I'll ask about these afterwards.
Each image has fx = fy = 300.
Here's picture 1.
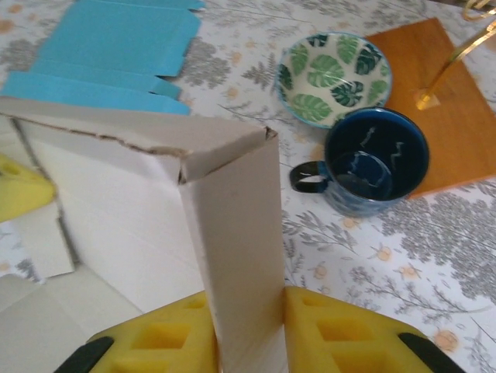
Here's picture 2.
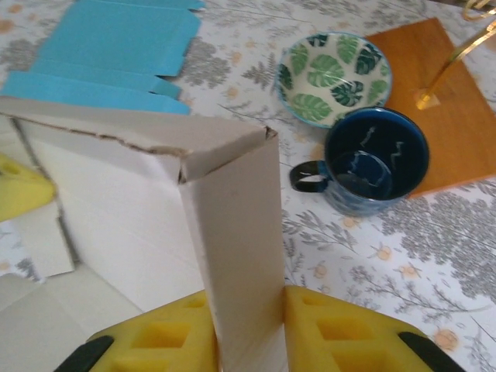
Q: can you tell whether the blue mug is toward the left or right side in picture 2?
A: right
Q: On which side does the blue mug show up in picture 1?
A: right
